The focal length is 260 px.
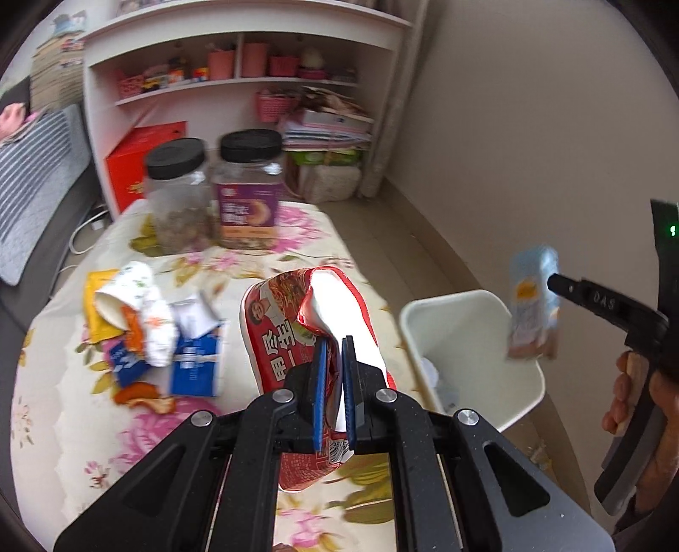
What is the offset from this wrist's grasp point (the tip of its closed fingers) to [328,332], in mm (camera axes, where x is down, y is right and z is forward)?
(-12, -3, -18)

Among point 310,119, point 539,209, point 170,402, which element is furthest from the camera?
point 310,119

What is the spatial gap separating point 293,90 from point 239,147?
0.898m

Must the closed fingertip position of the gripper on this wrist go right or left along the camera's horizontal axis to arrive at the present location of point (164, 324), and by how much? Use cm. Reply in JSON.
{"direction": "left", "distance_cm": 16.1}

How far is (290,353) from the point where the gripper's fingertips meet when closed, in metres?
0.022

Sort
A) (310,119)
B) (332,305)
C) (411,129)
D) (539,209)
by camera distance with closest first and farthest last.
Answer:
(332,305) < (539,209) < (310,119) < (411,129)

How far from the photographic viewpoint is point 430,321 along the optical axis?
0.417 m

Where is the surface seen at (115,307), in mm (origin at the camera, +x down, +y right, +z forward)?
(33, -271, 237)

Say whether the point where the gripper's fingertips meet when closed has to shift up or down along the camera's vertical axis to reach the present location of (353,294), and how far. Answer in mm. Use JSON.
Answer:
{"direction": "up", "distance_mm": 28}

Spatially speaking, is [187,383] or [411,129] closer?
[187,383]

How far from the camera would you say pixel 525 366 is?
1.110ft

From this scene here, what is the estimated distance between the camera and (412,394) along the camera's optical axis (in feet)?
0.919

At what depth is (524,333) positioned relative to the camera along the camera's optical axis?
0.688 ft

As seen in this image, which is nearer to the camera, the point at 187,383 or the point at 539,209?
the point at 187,383

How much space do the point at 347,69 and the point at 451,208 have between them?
71.4cm

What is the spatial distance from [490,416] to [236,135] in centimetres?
63.5

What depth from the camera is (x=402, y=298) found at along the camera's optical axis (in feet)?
2.398

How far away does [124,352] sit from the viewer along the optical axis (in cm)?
20.8

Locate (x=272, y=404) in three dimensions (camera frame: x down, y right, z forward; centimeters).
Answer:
(3.7, -1.9, 7.2)

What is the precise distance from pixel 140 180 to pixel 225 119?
1.660 feet

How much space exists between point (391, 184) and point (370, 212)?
0.528ft

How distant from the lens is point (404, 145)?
35.21 inches

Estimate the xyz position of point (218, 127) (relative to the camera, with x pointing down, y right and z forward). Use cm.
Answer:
(-69.8, -52.6, 95.3)

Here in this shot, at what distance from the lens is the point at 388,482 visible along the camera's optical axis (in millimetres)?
207

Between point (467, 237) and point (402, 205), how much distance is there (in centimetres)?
32.9

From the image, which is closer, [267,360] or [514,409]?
[267,360]

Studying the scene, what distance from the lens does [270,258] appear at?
38.4 cm
